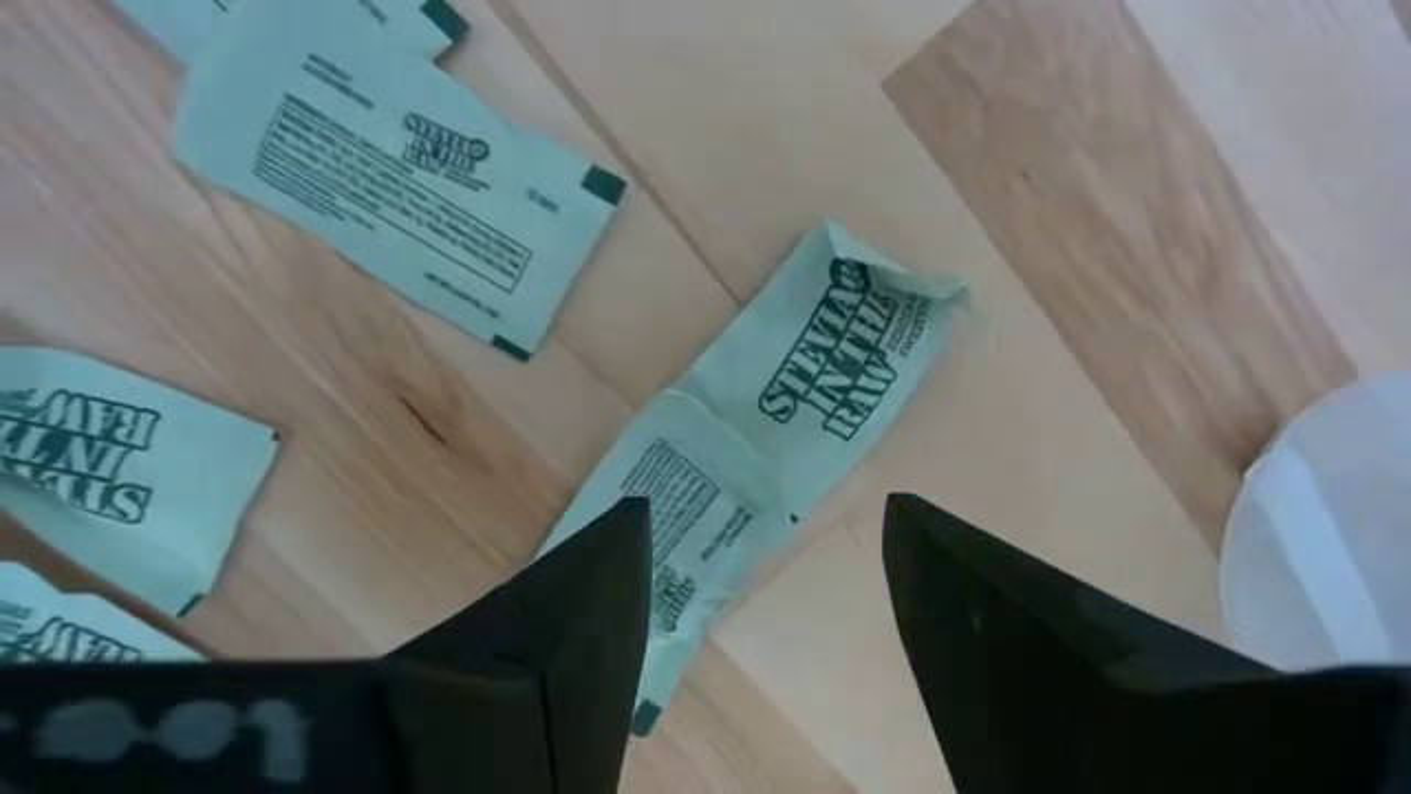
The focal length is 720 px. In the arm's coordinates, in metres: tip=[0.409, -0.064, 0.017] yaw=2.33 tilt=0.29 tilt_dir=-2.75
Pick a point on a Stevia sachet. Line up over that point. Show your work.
Stevia sachet: pixel (739, 473)
Spot straight below the gripper: (757, 504)
Gap right in the image ≈ -0.003 m
Gap up in the image ≈ 0.006 m
Image right, in the arm's axes = (cos(yaw), sin(yaw)) = (cos(2.33), sin(2.33)) = (-0.688, 0.725)
Image up, in the arm's axes = (-sin(yaw), cos(yaw)) = (-0.725, -0.688)
Move = gap right × image right + gap up × image up = -0.003 × (-0.688, 0.725) + 0.006 × (-0.725, -0.688) = (-0.002, -0.006) m
Target = tip + move = (0.409, -0.064) + (-0.002, -0.006) = (0.407, -0.070) m
Length of the move = √((-0.002)² + (-0.006)²) = 0.006 m
Lined up to begin with (within 0.02 m)? 0.006 < 0.02, so yes
